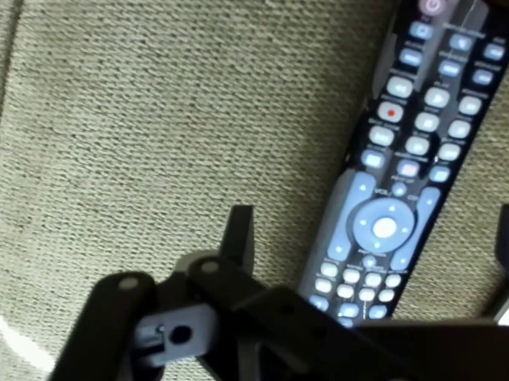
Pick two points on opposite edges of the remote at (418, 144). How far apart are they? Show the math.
Actual size ≈ 4.4 cm
Edge pixels: (356, 123), (463, 160)
Size in the image = √((463 − 356)² + (160 − 123)²) = 113 px
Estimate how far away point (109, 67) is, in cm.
18.1
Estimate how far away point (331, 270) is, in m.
0.194
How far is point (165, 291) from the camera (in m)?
0.113
